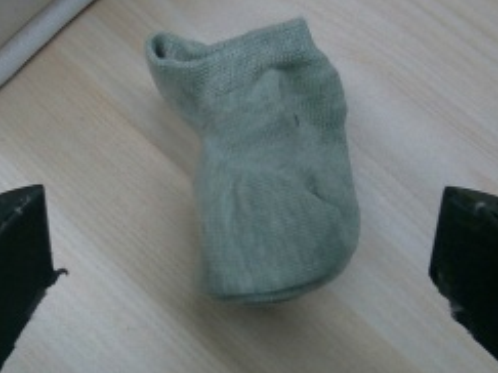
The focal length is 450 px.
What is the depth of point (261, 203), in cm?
12.0
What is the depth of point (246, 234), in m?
0.12
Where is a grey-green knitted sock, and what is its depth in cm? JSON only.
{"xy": [249, 87], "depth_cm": 13.0}
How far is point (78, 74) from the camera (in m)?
0.18
